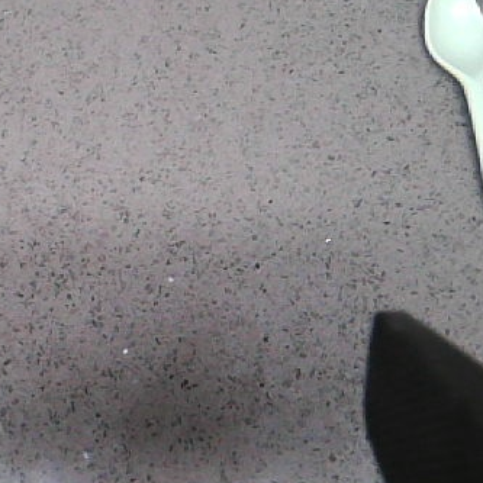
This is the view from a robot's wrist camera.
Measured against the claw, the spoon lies right.
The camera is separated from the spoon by 36.8 cm.
